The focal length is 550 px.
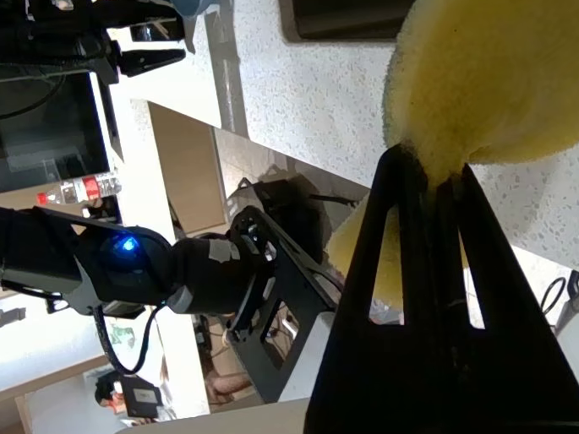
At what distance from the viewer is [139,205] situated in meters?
1.490

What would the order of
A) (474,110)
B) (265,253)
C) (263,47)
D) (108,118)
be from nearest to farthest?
(474,110)
(263,47)
(265,253)
(108,118)

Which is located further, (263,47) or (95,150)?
(95,150)

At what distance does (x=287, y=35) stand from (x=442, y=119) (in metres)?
0.371

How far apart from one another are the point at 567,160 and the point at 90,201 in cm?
154.0

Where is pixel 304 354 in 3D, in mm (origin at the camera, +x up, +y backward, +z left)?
(-138, -563, -17)

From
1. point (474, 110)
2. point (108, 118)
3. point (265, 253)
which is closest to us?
point (474, 110)

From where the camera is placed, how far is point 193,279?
606mm

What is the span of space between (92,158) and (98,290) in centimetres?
102.6

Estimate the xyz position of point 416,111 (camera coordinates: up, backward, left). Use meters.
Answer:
(0.021, -0.105, -0.025)

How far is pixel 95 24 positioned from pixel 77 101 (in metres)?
0.864

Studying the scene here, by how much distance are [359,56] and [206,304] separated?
366mm

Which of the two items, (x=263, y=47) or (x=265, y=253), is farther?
(x=265, y=253)

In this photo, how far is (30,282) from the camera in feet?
1.760

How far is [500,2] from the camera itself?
10.1cm

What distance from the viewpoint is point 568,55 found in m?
0.105

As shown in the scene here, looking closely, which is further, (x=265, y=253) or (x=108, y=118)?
(x=108, y=118)

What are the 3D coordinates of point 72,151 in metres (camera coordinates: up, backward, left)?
(0.170, -1.458, 0.540)

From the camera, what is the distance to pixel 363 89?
0.356 meters

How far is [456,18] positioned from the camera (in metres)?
0.101

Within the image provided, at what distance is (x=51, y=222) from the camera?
21.32 inches

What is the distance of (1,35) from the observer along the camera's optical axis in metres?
0.590

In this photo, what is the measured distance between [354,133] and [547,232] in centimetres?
17.2
